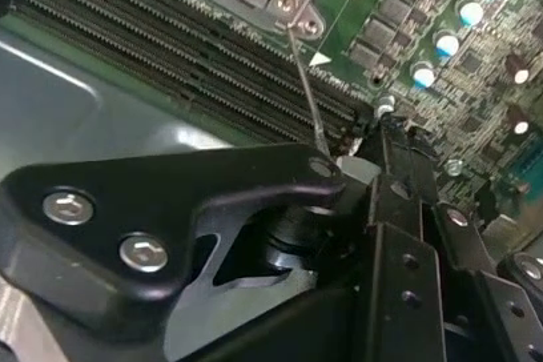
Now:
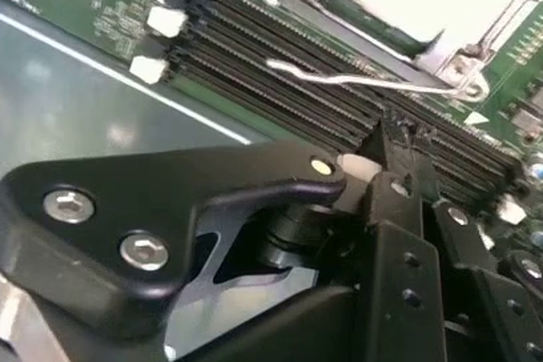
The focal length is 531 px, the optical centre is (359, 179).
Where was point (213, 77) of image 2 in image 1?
[47, 19]
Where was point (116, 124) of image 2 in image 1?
out of view
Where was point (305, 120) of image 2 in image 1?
[148, 64]
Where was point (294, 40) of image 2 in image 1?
out of view
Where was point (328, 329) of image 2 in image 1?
on the gripper
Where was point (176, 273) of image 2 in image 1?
on the gripper
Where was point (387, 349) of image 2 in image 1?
on the gripper
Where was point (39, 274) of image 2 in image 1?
on the gripper
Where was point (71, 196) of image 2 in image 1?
on the gripper
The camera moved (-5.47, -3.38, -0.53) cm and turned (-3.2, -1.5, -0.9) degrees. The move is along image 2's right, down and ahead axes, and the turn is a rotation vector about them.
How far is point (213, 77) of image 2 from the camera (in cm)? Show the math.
Same point in image 1: (47, 19)
Lens distortion: small
Corrected for the turn = (47, 19) rotated by (3.2, 1.5, 0.9) degrees = (63, -16)
Disparity in x = 63 - 213 = -150 px
Pixels from centre = 63 - 359 = -296 px
Depth = (focal length * move right - pixels from centre * move ahead) / disparity = (531 * (-5.47) - (-296) * (-0.53)) / (-150) = (-2904.57 - 156.88) / (-150) = -3061.45 / (-150) = 20.4 cm
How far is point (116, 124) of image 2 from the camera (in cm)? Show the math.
Same point in image 1: out of view, so can't triangulate
Estimated depth ≈ 19.9 cm
